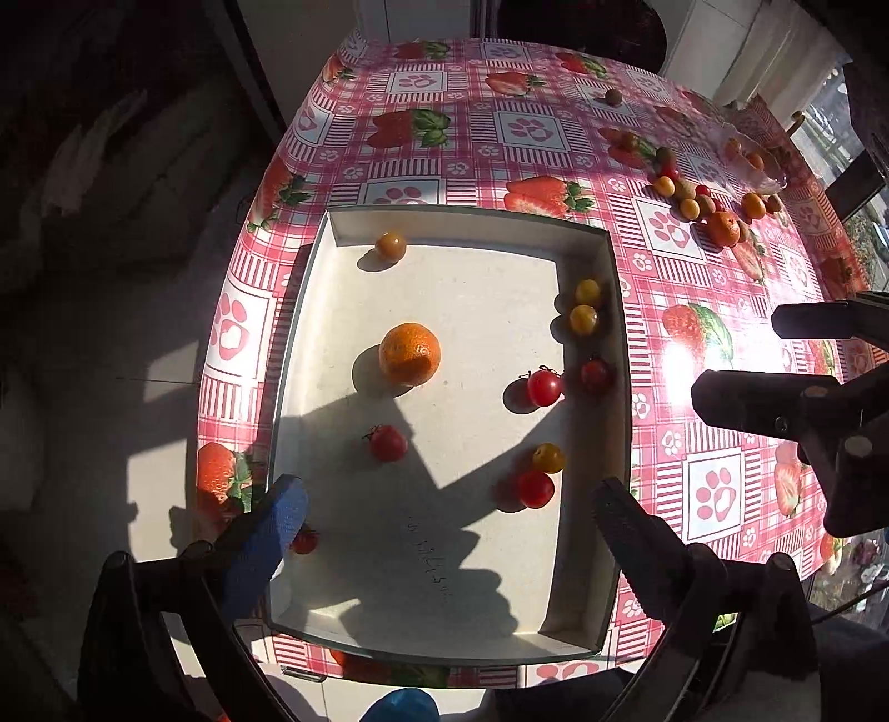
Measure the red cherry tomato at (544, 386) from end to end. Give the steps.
Actual span ≈ 2.4 cm
Endpoints: (544, 366), (544, 406)
Apparent span = 406 - 366 = 40 px
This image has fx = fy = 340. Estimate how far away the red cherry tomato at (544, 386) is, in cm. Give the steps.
Depth = focal length * actual span / apparent span = 340 * 2.4 / 40 = 20.4 cm
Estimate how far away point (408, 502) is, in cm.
20.3
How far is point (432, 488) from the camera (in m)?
0.20
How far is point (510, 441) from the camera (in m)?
0.21
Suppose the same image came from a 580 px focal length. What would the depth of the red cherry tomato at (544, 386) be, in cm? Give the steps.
Depth = focal length * actual span / apparent span = 580 * 2.4 / 40 = 34.8 cm
